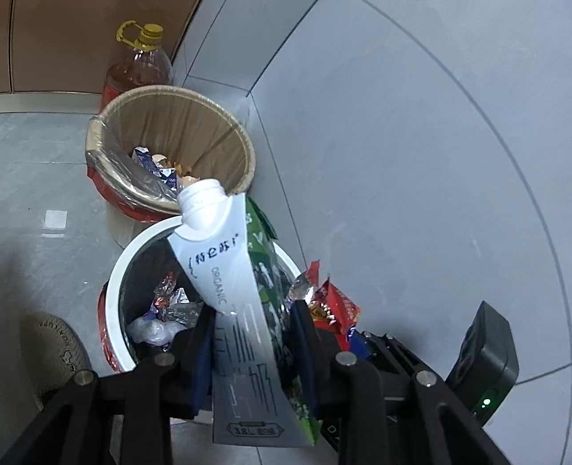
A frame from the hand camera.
closer to viewer pixel <473, 152> vs pixel <121, 238> - Pixel <473, 152>
closer to viewer pixel <198, 30> vs the white bin at <113, 292> - The white bin at <113, 292>
closer to viewer pixel <173, 385> vs the slipper at <51, 354> - Pixel <173, 385>
closer to viewer pixel <476, 246> vs the cooking oil bottle at <140, 66> - Pixel <476, 246>
closer to viewer the tan bin at <171, 114> vs pixel <268, 17> - Pixel <268, 17>
viewer distance to pixel <247, 138> - 46 cm
true distance the white bin at <113, 292> to the cooking oil bottle at <140, 66> - 48 cm
